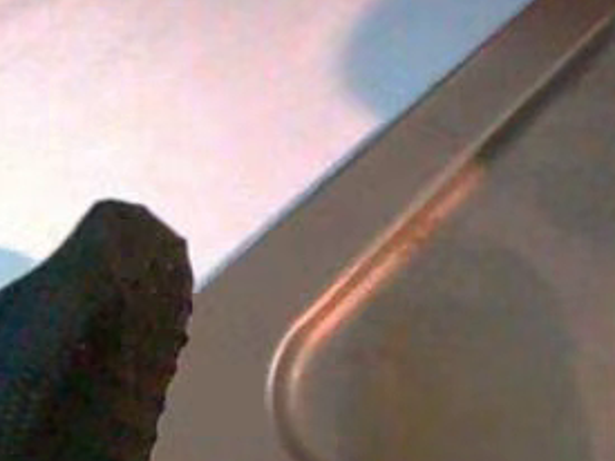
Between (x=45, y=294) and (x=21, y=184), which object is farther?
(x=21, y=184)

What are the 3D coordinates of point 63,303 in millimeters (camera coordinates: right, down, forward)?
(-21, 6, 81)

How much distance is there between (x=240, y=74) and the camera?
0.203m

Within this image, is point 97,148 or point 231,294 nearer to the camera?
point 231,294

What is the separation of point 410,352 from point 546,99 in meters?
0.065

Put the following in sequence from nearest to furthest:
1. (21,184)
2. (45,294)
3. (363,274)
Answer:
1. (45,294)
2. (363,274)
3. (21,184)

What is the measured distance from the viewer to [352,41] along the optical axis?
0.204 metres

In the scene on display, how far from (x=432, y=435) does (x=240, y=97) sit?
0.093 metres

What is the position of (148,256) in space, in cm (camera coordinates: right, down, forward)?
(-1.6, 0.3, 9.3)

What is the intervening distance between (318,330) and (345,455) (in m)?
0.023

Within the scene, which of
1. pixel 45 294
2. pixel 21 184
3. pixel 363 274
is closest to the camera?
pixel 45 294

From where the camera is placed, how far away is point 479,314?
0.487 ft

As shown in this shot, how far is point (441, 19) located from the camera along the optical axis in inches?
8.06

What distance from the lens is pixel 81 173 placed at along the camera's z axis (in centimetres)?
19.1

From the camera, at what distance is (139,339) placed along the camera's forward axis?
8.9cm

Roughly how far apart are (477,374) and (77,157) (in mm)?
100

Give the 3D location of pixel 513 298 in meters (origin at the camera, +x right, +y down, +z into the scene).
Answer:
(0.035, 0.012, 0.150)

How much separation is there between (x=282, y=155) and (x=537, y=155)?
0.170 feet

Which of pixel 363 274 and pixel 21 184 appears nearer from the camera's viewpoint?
pixel 363 274

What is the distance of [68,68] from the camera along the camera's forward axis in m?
0.216

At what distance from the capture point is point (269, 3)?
0.219 meters

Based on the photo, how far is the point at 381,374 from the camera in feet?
0.472
